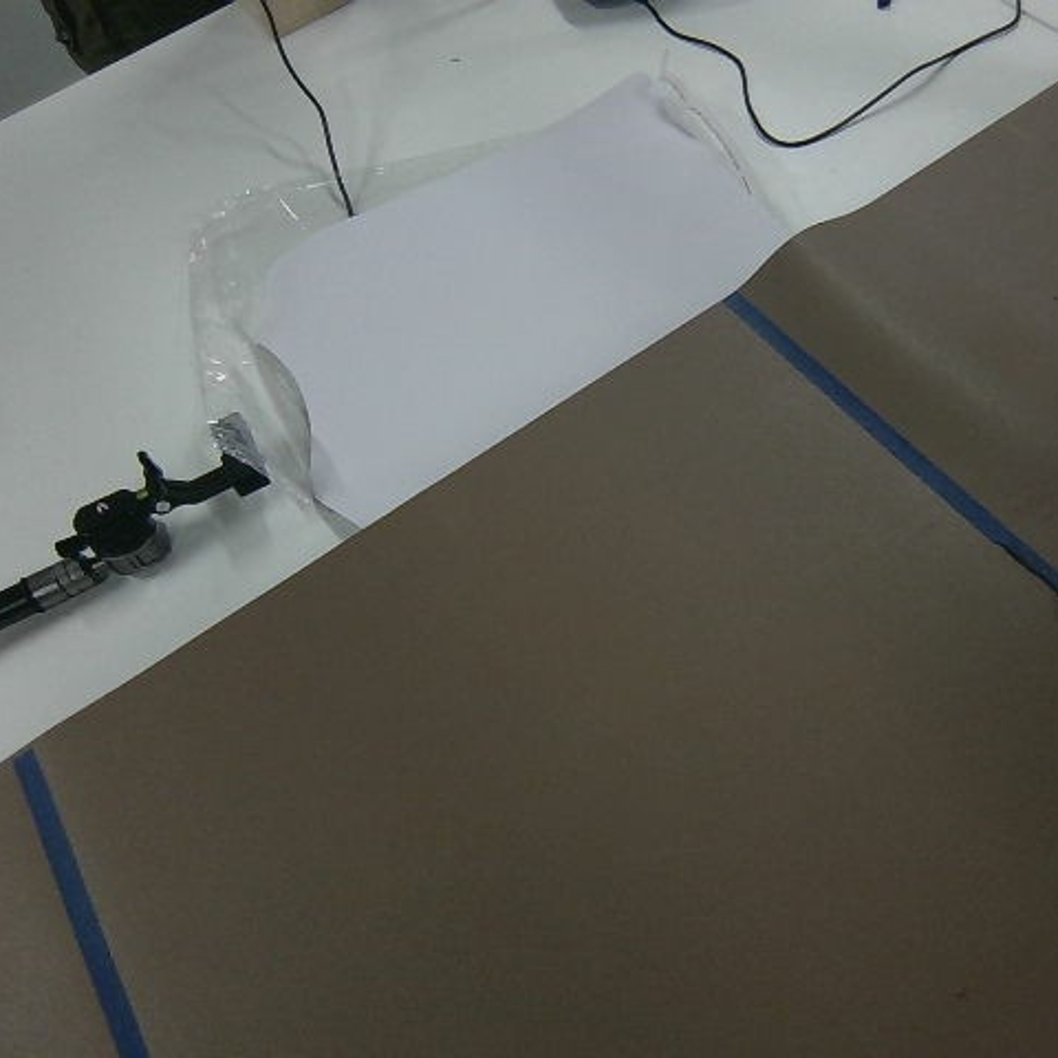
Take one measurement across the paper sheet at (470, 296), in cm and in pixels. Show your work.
True span: about 34.1 cm
Opposite edges: (307, 402), (711, 142)
Apparent span = sqrt((711 - 307)^2 + (402 - 142)^2) = 480 px
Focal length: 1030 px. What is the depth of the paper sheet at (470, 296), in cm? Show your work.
Depth = focal length * true span / apparent span = 1030 * 34.1 / 480 = 73.2 cm
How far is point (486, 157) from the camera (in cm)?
78.5
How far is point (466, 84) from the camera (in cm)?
84.6
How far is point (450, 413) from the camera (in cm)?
65.2
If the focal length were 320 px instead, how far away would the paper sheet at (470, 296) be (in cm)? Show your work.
Depth = focal length * true span / apparent span = 320 * 34.1 / 480 = 22.7 cm
